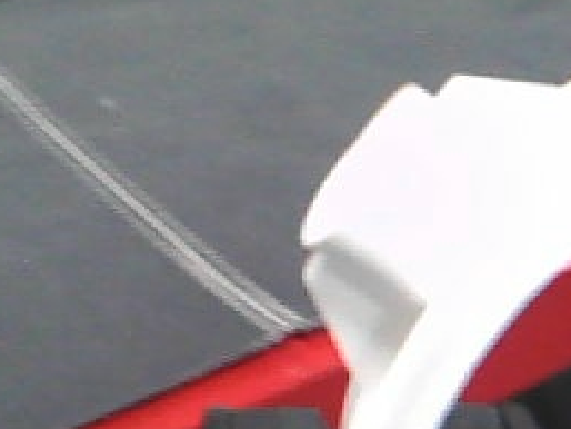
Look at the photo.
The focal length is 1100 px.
(1) How far into the scene is the spot at pixel (x=256, y=43), counting from the camera? Use a full sentence.
Solution: The distance between the lens and the spot at pixel (x=256, y=43) is 117.7 cm.
(2) The spot at pixel (x=267, y=41) and the spot at pixel (x=429, y=270): distance? Use a full sentence.
Solution: distance from the spot at pixel (x=267, y=41) to the spot at pixel (x=429, y=270) is roughly 109.6 cm
(3) Tell me the distance from the viewpoint to the spot at pixel (x=161, y=96). Use a full sentence.
Solution: The distance between the lens and the spot at pixel (x=161, y=96) is 105.3 cm.
